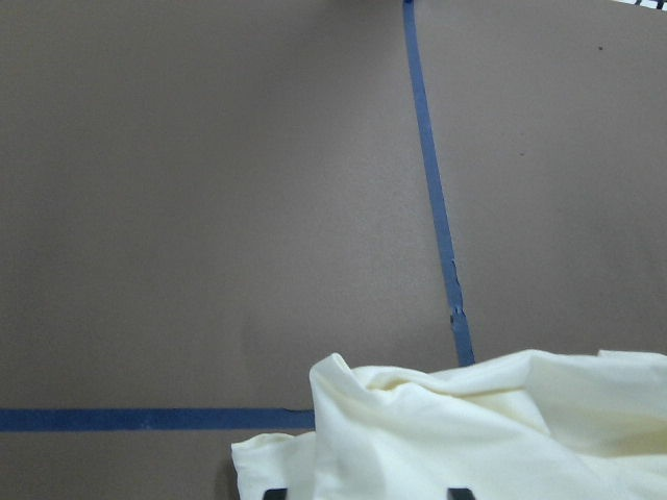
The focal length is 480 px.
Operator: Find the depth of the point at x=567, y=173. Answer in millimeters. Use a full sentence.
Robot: Along the camera's viewing axis, the point at x=567, y=173 is 357 millimeters out.
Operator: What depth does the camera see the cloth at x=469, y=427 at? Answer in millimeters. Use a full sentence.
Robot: From where the picture was taken, the cloth at x=469, y=427 is about 229 millimeters away.
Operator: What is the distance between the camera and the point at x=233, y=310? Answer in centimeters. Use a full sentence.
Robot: Relative to the camera, the point at x=233, y=310 sits at a depth of 25.8 centimeters.
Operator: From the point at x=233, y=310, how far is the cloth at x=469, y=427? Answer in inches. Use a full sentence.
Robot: The point at x=233, y=310 and the cloth at x=469, y=427 sit about 5.2 inches from each other.
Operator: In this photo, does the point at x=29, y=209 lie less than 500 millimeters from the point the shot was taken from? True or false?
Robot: True.
